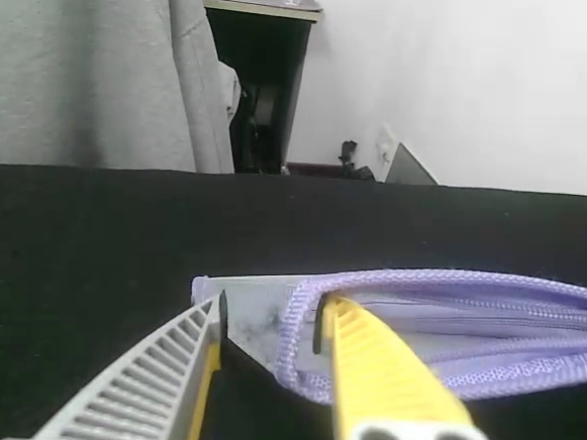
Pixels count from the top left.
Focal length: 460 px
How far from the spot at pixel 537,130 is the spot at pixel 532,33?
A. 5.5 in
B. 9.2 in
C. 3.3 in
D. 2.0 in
B
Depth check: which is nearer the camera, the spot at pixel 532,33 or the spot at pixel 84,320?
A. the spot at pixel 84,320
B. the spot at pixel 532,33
A
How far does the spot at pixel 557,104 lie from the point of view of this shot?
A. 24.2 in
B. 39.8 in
B
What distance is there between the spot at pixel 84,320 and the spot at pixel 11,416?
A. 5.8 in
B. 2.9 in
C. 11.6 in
B
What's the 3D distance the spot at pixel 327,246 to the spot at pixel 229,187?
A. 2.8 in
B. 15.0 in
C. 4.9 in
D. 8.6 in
C
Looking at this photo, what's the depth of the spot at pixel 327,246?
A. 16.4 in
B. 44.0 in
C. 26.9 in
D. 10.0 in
A
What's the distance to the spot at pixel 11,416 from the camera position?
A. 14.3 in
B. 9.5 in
B
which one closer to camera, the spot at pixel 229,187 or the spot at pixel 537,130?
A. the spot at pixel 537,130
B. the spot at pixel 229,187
B
